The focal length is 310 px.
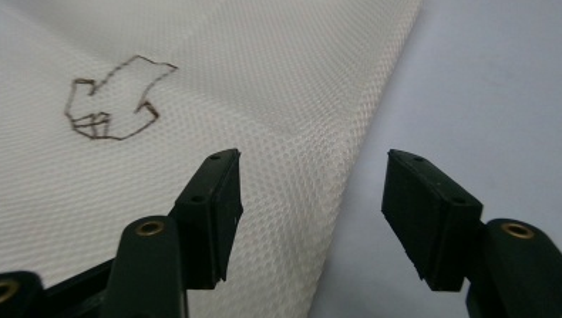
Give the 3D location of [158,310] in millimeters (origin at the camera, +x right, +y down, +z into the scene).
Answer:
(-19, 24, 49)

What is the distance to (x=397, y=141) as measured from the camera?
0.168m

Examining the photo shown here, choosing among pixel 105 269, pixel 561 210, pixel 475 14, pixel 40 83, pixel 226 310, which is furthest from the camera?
pixel 475 14

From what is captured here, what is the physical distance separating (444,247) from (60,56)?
9.74 inches

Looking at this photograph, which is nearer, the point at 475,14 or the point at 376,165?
the point at 376,165

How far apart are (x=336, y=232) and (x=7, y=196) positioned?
0.159 m

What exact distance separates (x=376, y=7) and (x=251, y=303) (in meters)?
0.225

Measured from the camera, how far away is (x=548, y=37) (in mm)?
217

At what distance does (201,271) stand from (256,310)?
0.035 m

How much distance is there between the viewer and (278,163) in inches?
6.12

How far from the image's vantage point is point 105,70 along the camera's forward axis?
20.1 centimetres

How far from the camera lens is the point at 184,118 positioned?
0.176 meters

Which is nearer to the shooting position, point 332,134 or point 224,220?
point 224,220

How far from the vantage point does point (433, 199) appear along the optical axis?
0.073 meters

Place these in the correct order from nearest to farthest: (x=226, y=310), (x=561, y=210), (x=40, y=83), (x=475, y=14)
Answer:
(x=226, y=310) < (x=561, y=210) < (x=40, y=83) < (x=475, y=14)

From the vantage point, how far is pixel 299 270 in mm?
110

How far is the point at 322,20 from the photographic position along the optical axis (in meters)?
0.228

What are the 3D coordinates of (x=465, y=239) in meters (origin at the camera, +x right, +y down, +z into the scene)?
(0.042, 0.018, 0.069)

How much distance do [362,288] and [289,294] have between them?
4.0cm

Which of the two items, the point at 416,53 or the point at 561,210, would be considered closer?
the point at 561,210

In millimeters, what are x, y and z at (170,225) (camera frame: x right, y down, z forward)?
(-25, 15, 69)

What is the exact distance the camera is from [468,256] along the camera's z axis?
70 millimetres

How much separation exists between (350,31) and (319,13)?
1.24 inches
